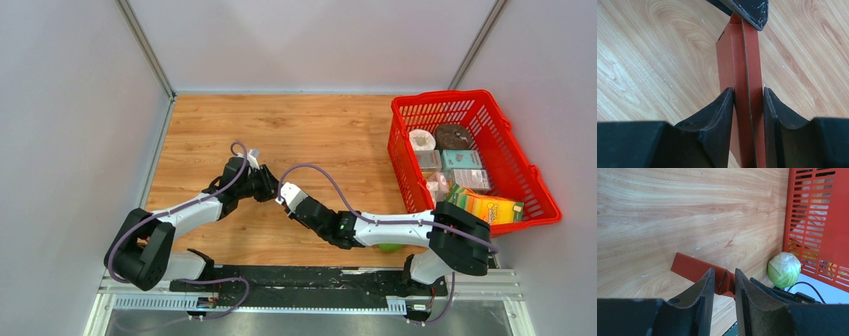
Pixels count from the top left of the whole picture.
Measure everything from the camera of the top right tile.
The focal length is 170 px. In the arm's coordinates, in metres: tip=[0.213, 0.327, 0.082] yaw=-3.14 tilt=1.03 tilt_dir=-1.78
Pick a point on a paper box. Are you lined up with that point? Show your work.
Paper box: pixel (742, 58)
Going straight down, the gripper lands at: (740, 93)
Error right in the image ~ -0.003 m
Error up in the image ~ 0.028 m
Image right, in the arm's axes = (cos(yaw), sin(yaw)) = (cos(-3.14), sin(-3.14)) = (-1.000, -0.002)
Image up, in the arm's axes = (-sin(yaw), cos(yaw)) = (0.002, -1.000)
Move = error right * image right + error up * image up = -0.003 * (-1.000, -0.002) + 0.028 * (0.002, -1.000) = (0.003, -0.028) m
Target = tip + move = (0.213, 0.327) + (0.003, -0.028) = (0.216, 0.299) m
Distance to move = sqrt(0.003**2 + (-0.028)**2) = 0.028 m
Lined up (within 0.02 m)? 0.028 >= 0.02, so no
